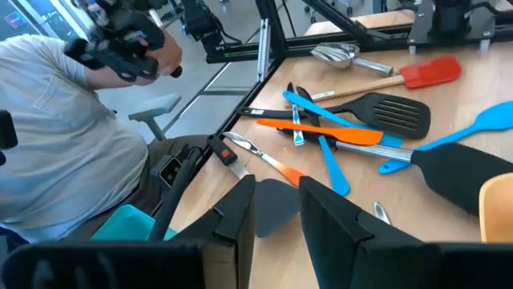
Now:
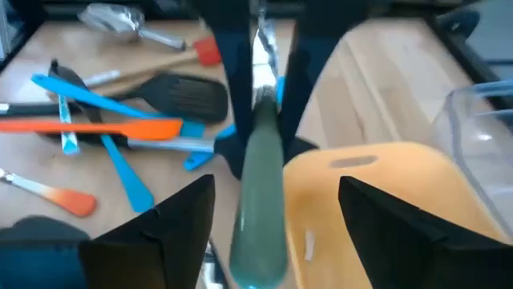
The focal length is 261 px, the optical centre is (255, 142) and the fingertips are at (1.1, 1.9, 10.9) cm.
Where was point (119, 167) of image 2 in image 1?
[327, 159]
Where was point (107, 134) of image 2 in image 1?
[322, 135]
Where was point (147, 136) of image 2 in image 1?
[352, 140]
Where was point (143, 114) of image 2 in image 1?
[350, 124]
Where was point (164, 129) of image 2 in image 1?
[366, 137]
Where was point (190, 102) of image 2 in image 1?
[392, 118]
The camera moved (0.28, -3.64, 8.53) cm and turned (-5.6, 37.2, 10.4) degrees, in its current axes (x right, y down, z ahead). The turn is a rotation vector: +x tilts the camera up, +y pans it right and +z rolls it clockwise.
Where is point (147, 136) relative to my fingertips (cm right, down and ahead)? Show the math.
In image 1: (352, 140)
Lens distortion: small
With the camera's turn undone = (352, 140) rotated by (5.6, -37.2, -10.4) degrees = (173, 112)
Shift in x = 173 - 147 = 26 px
Pixels from centre = 173 - 255 = -82 px
Depth = (focal length * move right - pixels from centre * move ahead) / shift = (261 * 0.28 - (-82) * 8.53) / 26 = (73.08 - (-699.46)) / 26 = 772.54 / 26 = 29.7 cm
Right of the camera = (x - centre x) * depth / focal length = (147 - 255) * 29.7 / 261 = -12.3 cm
Down from the camera = (y - centre y) * depth / focal length = (136 - 142) * 29.7 / 261 = -0.7 cm
Offset = (right, down, depth) - fingertips = (-12.3, -0.7, 29.7) - (1.1, 1.9, 10.9) = (-13.4, -2.6, 18.8) cm
If I closed now, would that point be between the fingertips? no
